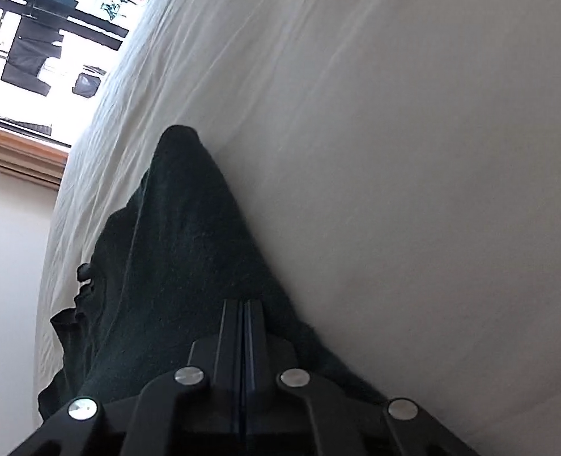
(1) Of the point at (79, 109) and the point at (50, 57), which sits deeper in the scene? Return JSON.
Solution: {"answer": "point at (79, 109)"}
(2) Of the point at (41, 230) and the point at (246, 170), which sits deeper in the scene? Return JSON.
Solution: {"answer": "point at (41, 230)"}
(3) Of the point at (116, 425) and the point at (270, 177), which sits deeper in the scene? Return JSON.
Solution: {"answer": "point at (270, 177)"}
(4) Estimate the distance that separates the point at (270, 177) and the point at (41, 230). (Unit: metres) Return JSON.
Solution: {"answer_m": 2.47}
